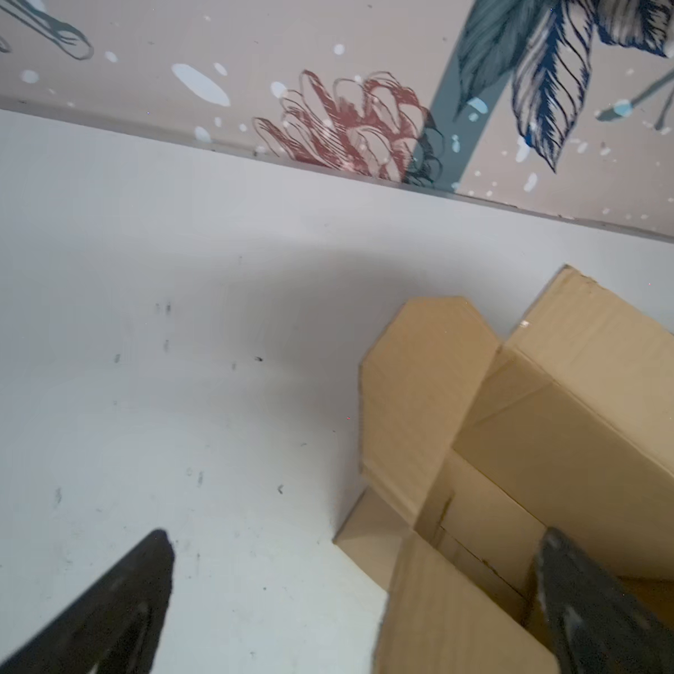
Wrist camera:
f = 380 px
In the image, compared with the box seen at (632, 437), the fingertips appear lower.
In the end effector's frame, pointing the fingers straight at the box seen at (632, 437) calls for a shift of 176 millimeters right and 74 millimeters down.
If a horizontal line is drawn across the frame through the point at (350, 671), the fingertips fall above it.
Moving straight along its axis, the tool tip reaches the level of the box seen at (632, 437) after 118 millimeters.
